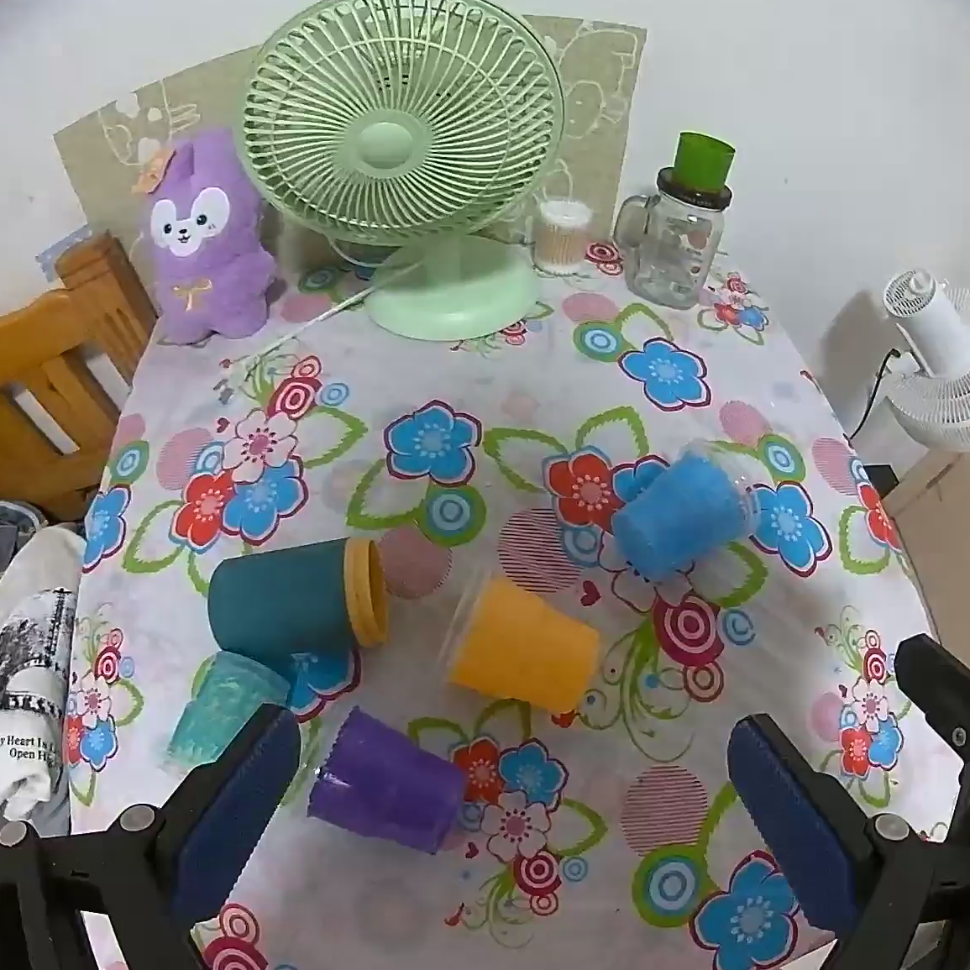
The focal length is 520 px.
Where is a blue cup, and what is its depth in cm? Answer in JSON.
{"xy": [699, 504], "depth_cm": 30.5}
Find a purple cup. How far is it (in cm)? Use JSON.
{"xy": [377, 784], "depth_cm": 23.0}
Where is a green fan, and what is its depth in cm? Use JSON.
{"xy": [410, 148], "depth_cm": 23.2}
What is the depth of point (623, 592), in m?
0.343
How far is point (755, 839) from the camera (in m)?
0.274
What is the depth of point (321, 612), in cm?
27.7
